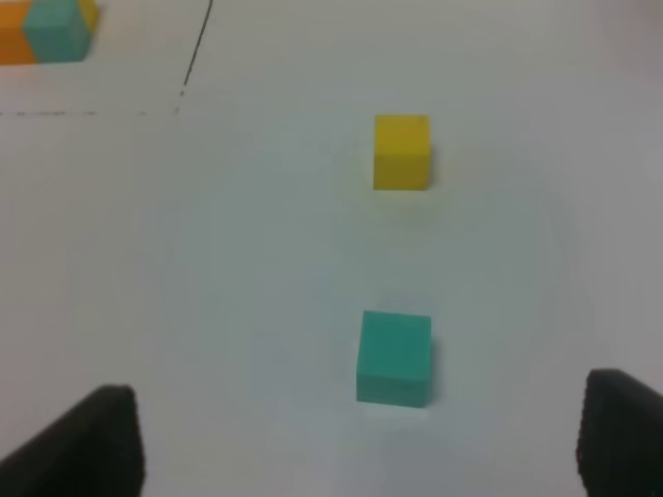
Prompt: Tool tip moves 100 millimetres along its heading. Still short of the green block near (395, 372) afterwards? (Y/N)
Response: Y

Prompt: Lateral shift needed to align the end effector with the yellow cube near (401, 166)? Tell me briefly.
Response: Just about 55 millimetres to the right.

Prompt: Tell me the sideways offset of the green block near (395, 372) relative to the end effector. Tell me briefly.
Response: Roughly 36 millimetres to the right.

